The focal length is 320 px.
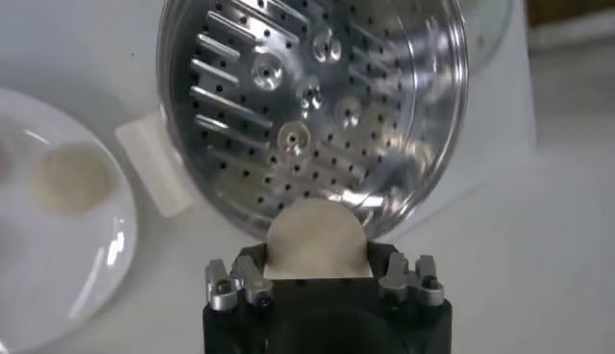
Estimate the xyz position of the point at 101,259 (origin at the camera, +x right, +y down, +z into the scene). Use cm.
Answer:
(-27.9, 10.2, 42.1)

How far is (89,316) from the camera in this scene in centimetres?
42.6

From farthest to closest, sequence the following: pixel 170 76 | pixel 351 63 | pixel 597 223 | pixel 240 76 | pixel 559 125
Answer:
pixel 559 125
pixel 597 223
pixel 351 63
pixel 240 76
pixel 170 76

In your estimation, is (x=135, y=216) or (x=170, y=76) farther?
(x=135, y=216)

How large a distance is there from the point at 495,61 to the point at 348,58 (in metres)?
0.443

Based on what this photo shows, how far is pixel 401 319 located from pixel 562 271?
675mm

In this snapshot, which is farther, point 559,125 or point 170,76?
point 559,125

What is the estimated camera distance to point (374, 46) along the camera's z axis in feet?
1.177

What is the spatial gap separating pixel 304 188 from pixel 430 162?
5.60 inches

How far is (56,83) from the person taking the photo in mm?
373

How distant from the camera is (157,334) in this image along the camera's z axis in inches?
18.61

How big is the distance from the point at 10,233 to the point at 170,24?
0.354m

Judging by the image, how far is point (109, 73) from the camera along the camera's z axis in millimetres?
392

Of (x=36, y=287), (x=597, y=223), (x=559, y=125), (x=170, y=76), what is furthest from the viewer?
(x=559, y=125)

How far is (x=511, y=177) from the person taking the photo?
0.694 m

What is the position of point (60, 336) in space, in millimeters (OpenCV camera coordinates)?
(-335, 205, 420)

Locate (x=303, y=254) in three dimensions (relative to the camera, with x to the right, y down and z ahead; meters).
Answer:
(-0.005, 0.052, 0.229)

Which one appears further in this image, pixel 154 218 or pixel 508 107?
pixel 508 107

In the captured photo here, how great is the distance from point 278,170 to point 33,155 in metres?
0.296

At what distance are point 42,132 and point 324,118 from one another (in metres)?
0.328

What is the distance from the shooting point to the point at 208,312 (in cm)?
14.7

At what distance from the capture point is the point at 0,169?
36.4 cm

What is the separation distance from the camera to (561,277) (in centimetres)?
61.1
